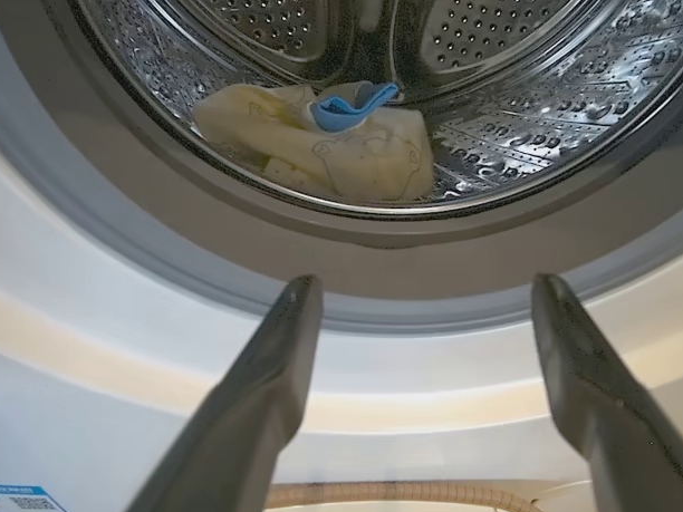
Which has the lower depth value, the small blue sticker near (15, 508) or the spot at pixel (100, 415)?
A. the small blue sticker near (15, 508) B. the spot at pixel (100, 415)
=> B
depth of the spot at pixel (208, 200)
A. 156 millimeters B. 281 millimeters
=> B
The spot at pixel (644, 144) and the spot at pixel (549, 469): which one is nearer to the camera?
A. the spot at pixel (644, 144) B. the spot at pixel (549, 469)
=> A
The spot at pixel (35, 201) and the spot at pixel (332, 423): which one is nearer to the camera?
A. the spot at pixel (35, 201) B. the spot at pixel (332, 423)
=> A
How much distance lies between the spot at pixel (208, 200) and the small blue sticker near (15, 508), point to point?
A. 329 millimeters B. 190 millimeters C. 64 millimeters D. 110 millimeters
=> A
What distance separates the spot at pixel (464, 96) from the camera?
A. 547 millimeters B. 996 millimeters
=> A
